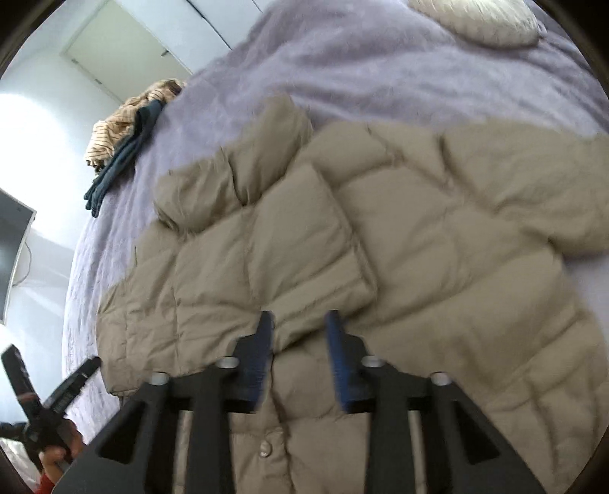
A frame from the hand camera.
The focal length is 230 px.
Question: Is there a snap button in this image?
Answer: Yes.

